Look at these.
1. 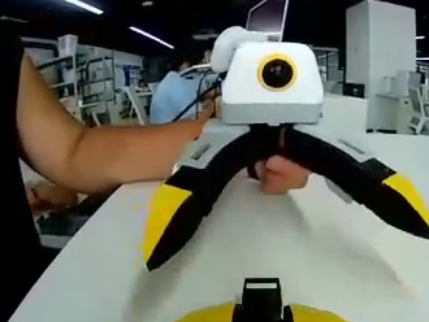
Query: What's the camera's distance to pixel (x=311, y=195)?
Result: Roughly 280 millimetres
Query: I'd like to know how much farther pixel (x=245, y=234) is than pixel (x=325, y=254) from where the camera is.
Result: Roughly 42 millimetres
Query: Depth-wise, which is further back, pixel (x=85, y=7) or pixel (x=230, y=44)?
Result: Pixel (x=85, y=7)
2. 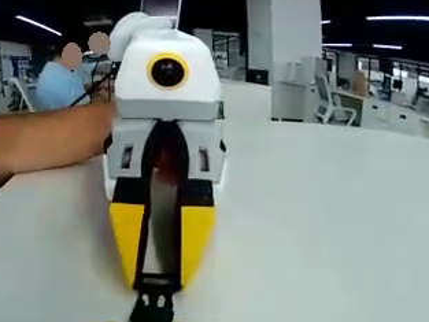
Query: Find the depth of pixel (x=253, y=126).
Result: Roughly 611 millimetres
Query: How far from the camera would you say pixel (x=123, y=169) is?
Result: Roughly 183 millimetres
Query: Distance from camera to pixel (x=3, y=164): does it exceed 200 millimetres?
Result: Yes
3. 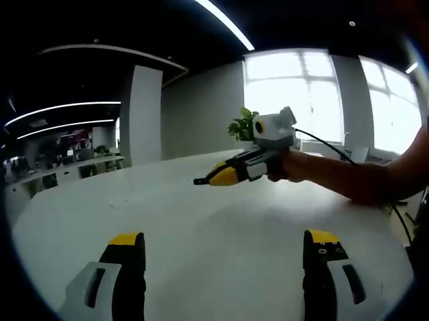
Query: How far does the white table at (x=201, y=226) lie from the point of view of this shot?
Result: Roughly 218 millimetres
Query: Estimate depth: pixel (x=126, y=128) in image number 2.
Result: Roughly 199 millimetres
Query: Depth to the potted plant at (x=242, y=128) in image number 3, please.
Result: Roughly 959 millimetres
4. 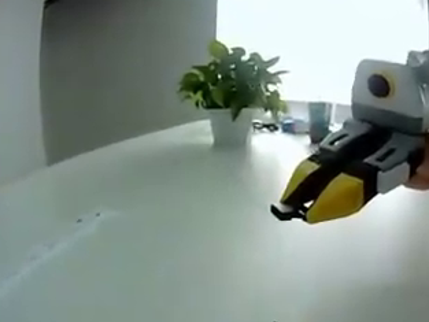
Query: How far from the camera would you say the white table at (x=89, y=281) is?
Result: Roughly 278 millimetres
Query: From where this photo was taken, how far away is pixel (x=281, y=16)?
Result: Roughly 2208 millimetres
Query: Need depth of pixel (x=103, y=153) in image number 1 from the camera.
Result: Roughly 363 millimetres
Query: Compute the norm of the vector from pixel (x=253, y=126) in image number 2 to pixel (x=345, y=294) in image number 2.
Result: Roughly 483 millimetres
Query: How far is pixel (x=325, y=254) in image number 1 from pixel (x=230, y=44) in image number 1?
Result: Roughly 186 millimetres
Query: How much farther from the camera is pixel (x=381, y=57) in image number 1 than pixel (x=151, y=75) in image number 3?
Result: 1920 millimetres
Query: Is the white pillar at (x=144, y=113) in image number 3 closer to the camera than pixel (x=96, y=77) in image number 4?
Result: Yes
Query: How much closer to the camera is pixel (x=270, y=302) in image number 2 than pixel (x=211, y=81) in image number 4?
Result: 807 millimetres
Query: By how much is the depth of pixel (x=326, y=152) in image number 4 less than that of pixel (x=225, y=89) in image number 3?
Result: 2190 millimetres
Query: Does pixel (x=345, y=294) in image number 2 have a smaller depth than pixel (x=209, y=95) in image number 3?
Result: Yes
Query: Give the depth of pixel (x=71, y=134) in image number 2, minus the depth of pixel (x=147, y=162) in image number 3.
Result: -1878 millimetres
